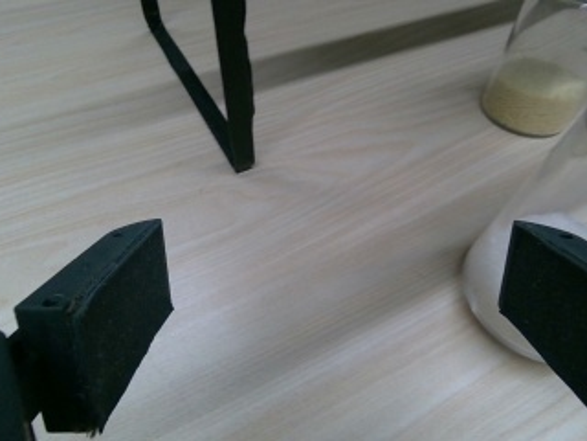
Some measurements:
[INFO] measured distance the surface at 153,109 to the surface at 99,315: 24.1cm
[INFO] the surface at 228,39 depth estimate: 17.6cm
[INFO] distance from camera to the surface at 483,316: 16.9cm
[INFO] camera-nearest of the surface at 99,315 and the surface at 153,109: The surface at 99,315
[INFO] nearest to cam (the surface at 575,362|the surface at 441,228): The surface at 575,362
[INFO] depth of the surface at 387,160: 25.0cm
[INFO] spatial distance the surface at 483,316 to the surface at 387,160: 11.5cm
